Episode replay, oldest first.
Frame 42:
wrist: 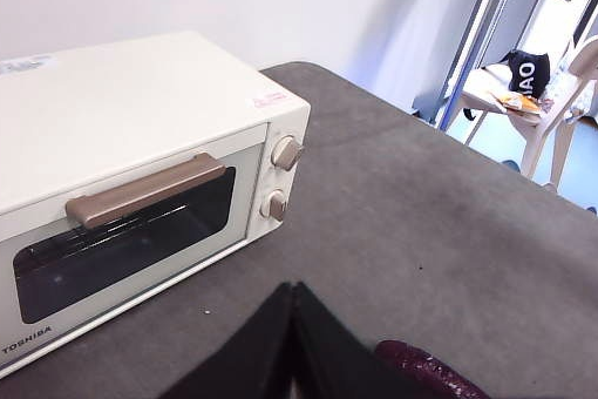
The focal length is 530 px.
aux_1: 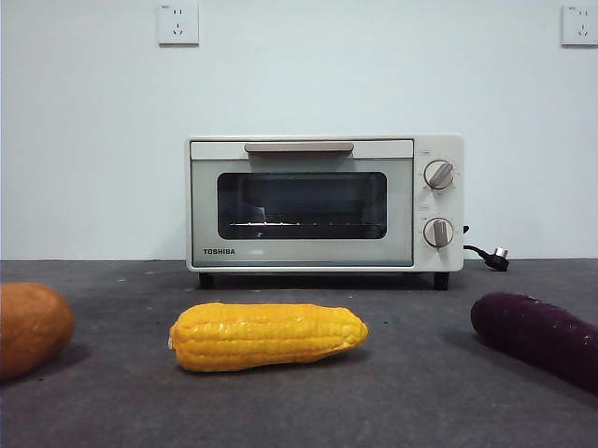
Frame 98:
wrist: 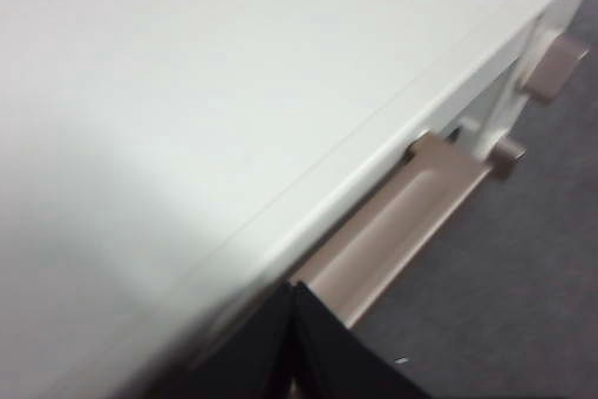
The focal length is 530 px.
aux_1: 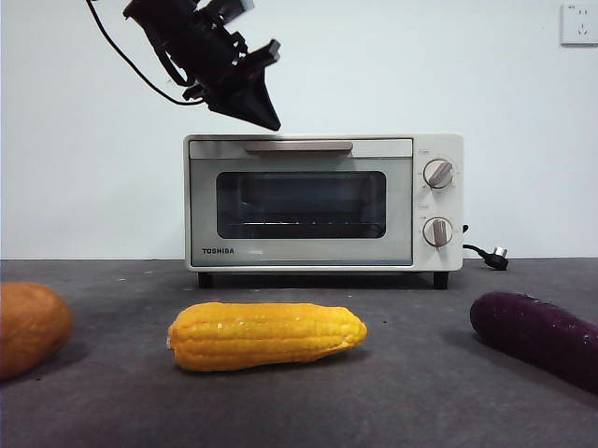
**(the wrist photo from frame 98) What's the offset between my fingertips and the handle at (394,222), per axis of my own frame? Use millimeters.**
33 mm to the right, 1 mm up, 55 mm forward

